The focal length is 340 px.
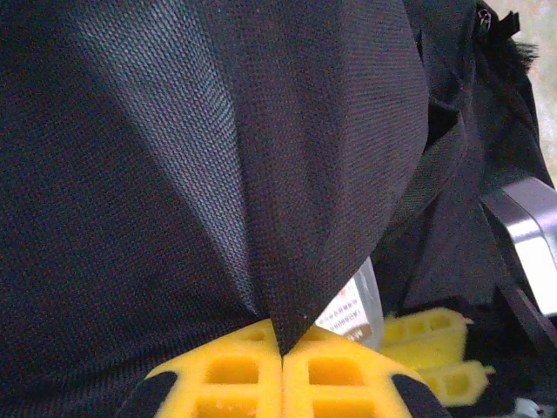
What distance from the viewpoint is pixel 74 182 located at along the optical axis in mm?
78

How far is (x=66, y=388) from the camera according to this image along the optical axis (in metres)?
0.08

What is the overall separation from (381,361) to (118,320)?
0.06 m

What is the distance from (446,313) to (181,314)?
13.8 centimetres

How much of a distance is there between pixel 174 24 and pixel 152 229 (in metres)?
0.04

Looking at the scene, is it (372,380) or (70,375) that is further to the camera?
(70,375)

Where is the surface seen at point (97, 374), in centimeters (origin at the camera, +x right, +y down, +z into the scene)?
(-4.5, 4.1, 8.4)

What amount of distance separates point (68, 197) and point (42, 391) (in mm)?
46

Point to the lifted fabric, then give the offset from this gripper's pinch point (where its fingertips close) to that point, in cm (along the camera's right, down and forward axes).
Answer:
[318,209], offset (0.8, -3.0, -1.2)

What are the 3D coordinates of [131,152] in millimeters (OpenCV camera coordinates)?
(-33, -13, 77)

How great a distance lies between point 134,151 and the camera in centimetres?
7.7

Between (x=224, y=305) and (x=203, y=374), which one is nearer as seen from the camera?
(x=203, y=374)

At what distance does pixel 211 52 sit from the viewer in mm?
72

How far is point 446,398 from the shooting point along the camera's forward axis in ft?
0.41

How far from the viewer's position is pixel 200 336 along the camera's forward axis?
8.9cm

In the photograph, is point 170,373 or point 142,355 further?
point 142,355

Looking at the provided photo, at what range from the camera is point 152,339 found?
0.09 meters

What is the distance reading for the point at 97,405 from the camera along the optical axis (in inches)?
3.18
